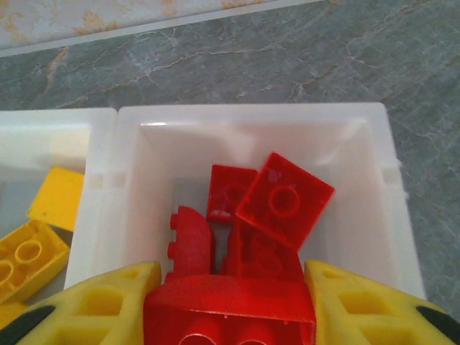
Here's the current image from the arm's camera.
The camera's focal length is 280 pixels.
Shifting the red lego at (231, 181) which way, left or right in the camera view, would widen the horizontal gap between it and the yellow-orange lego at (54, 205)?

right

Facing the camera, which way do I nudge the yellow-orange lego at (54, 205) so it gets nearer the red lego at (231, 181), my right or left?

left

